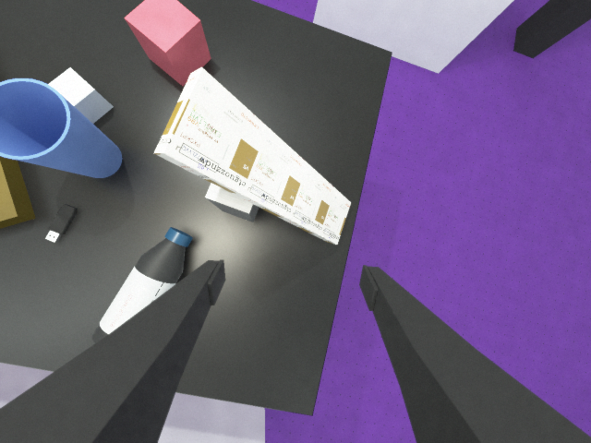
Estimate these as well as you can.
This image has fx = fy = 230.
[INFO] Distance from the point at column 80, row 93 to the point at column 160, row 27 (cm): 12.7 cm
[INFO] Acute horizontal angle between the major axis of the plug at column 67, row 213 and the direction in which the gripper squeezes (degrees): 69°
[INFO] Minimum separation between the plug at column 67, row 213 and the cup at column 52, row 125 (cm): 4.4 cm
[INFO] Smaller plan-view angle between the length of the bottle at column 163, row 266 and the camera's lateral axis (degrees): 62°
